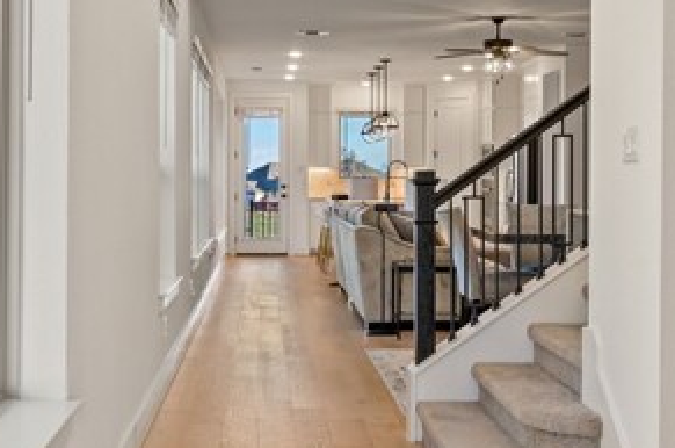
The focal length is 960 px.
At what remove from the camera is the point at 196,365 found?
5844mm

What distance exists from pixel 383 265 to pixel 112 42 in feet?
13.4

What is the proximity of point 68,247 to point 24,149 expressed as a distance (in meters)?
0.28

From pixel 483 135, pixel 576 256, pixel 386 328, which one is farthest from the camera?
pixel 483 135

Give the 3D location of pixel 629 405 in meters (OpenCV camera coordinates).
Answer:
(0.91, 0.57, 3.14)

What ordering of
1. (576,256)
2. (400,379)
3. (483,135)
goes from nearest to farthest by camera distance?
(576,256), (400,379), (483,135)

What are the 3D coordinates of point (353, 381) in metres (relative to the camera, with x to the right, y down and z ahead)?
(0.08, 0.89, 5.50)

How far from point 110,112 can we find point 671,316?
6.19ft

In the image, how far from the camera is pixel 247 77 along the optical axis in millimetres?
13605

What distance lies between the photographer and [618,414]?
10.6 ft

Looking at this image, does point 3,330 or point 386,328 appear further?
point 386,328

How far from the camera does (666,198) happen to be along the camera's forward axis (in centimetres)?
286

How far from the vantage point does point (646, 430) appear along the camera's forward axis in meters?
3.01

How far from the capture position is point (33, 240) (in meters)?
2.48

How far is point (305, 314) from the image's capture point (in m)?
8.13

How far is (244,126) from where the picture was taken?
559 inches

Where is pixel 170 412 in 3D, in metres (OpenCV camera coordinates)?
(-0.82, 0.92, 4.70)

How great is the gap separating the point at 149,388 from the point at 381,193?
32.3 feet

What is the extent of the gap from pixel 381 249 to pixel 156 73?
287cm

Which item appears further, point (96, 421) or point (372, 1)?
point (372, 1)

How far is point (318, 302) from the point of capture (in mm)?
8917

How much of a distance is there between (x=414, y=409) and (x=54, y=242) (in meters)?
2.28

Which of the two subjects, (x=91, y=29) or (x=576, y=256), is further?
(x=576, y=256)
